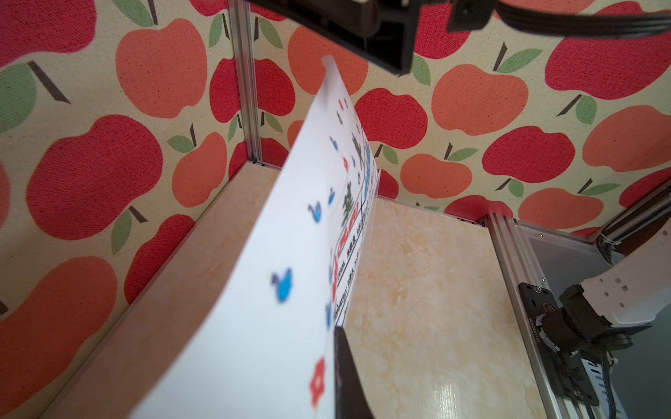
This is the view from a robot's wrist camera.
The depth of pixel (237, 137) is 0.633 metres.
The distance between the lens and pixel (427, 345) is 0.426 metres.
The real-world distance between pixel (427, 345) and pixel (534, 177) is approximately 0.490 metres.
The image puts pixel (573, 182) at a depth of 0.583 metres.
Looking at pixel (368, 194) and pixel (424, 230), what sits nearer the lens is pixel (368, 194).
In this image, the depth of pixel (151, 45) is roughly 0.356 metres.
